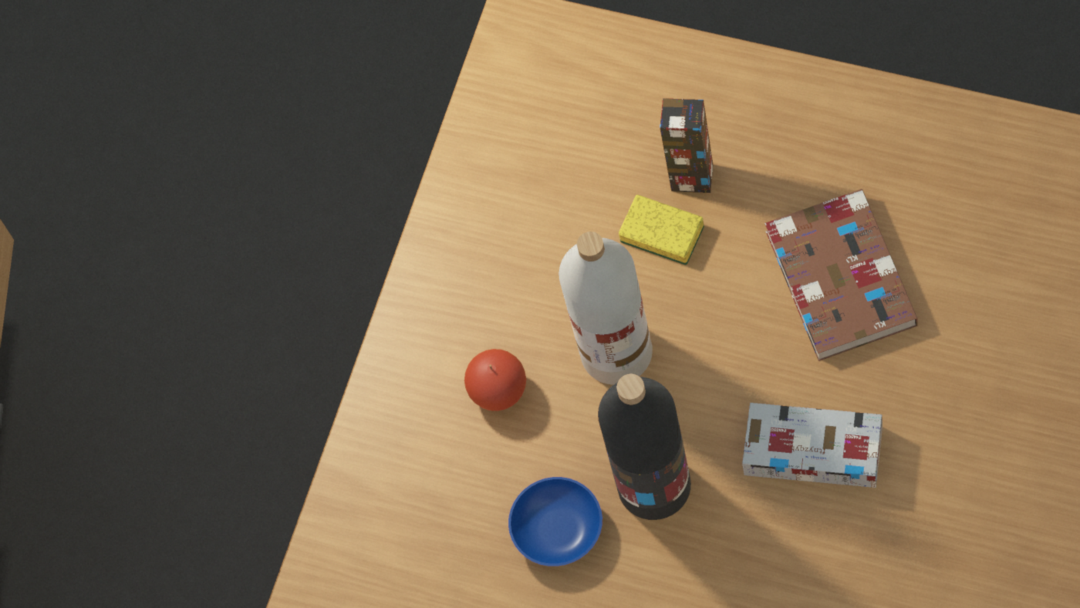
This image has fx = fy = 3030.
Give me the direct distance from the book at 841,275 to the box at 686,145. Measure in meters. Number only.
0.24

Determine whether the book at 841,275 is positioned at a distance of less than 5.3m from the camera. Return a boolean.
true

Depth of the box at 686,145 from the viewer (meters)? Number only.
3.64

depth of the bottle at 605,309
Measure in meters. Number only.
3.46

The spot at pixel 23,501: how much farther than the spot at pixel 972,510 (meters)? Number only.
0.91

How much distance separates the camera from the spot at pixel 798,265 (meters)? Number only.
3.68

How much distance lies between the bottle at 605,309 and the spot at pixel 869,447, point to point (meters)? Number only.
0.36

